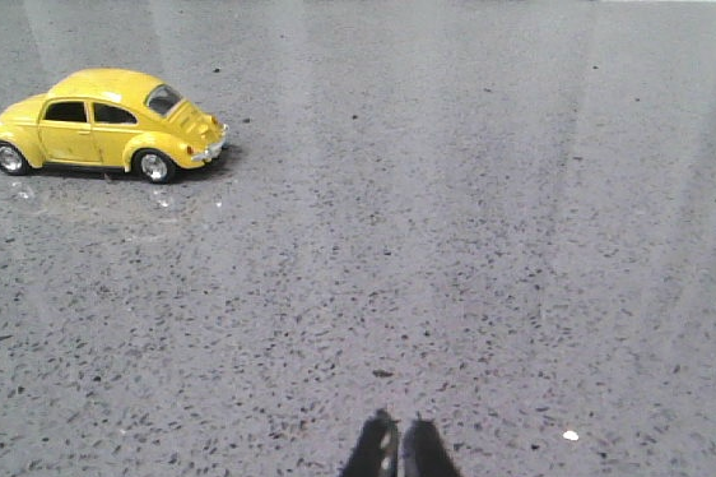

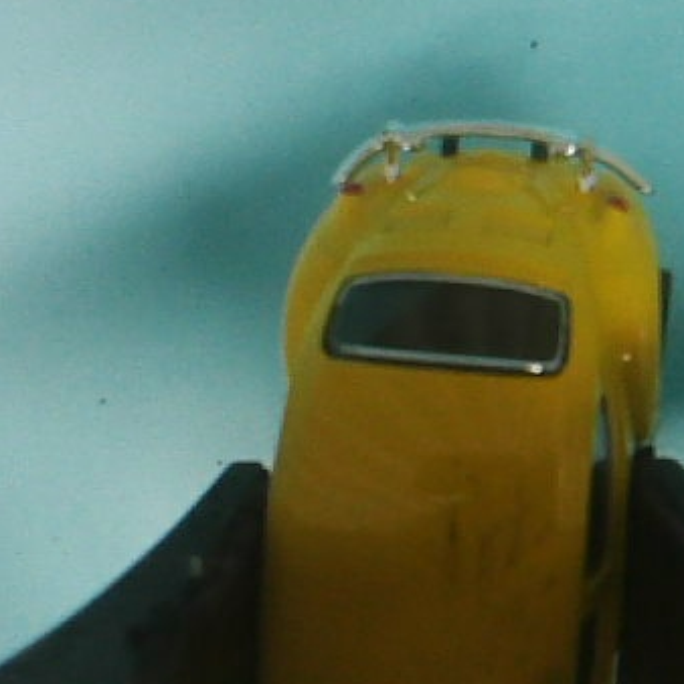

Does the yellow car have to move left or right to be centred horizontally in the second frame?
Left
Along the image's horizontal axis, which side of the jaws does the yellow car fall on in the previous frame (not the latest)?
Left
